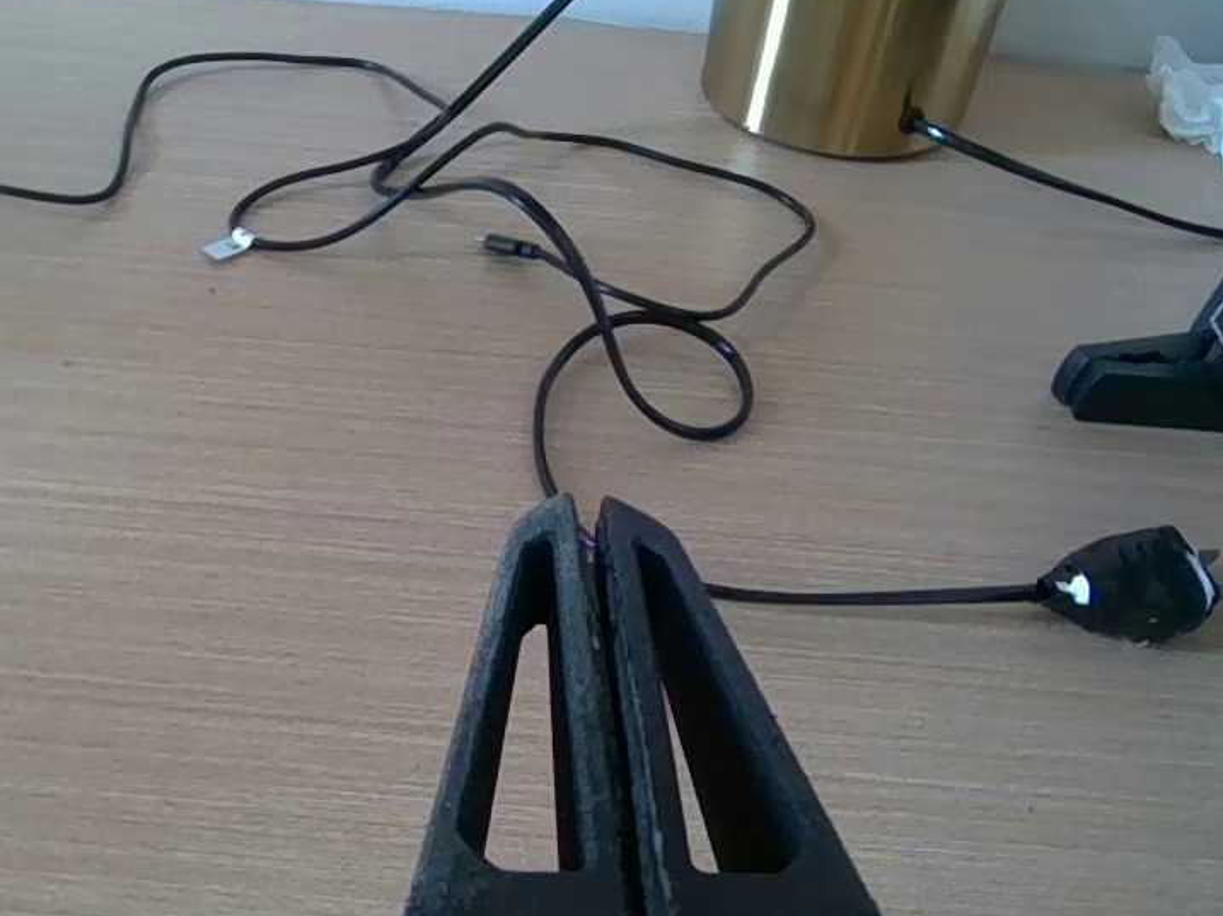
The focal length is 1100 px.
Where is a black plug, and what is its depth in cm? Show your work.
Location: (1131, 587)
Edges: (1060, 614), (1210, 564)
Size in the image = sqrt((1210 - 1060)**2 + (614 - 564)**2) = 158 px
Actual size ~ 4.5 cm
Distance = focal length * actual size / size in the image = 1100 * 4.5 / 158 = 31.3 cm
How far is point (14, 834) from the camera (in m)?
0.264
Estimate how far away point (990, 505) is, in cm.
36.4
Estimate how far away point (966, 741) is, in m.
0.304
